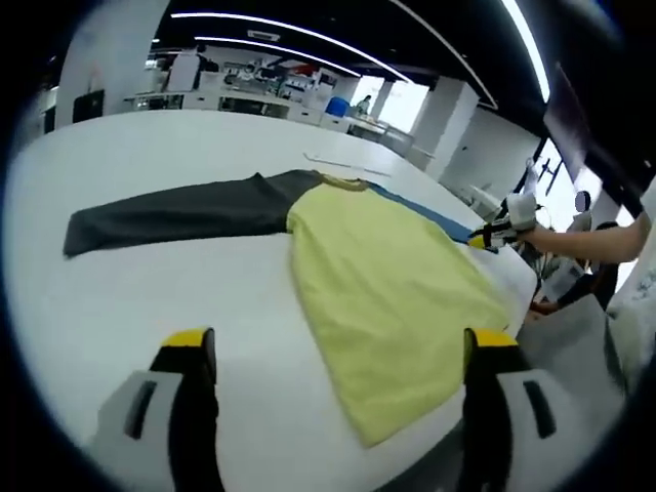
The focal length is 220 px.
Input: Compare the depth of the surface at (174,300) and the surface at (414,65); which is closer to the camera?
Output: The surface at (174,300).
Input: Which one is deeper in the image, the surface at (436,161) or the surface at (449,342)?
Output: The surface at (436,161).
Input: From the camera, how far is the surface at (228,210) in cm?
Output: 24.5 centimeters.
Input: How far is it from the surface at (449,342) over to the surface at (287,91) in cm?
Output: 674.1 centimeters.
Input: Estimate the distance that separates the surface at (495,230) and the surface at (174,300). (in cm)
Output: 57.8 centimeters.
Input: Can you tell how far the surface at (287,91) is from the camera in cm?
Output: 505.7 centimeters.
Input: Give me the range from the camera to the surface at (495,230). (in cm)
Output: 40.8 centimeters.
